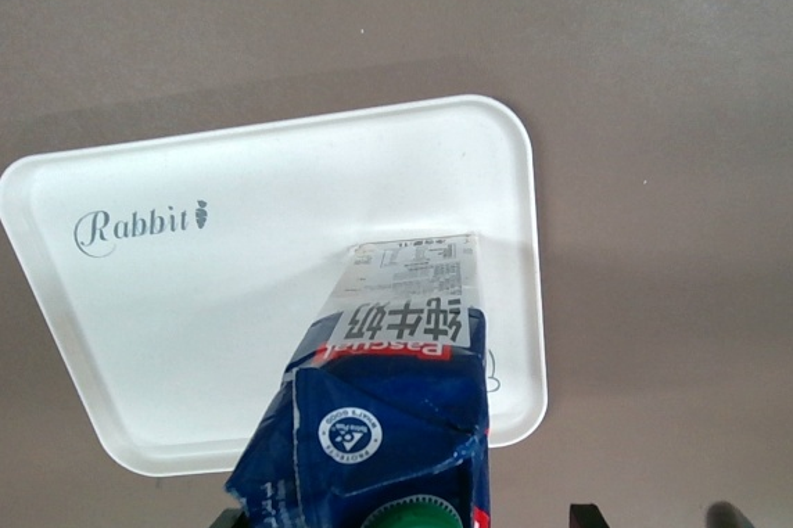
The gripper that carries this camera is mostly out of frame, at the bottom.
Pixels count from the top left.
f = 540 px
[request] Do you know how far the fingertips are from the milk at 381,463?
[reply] About 3.0cm.
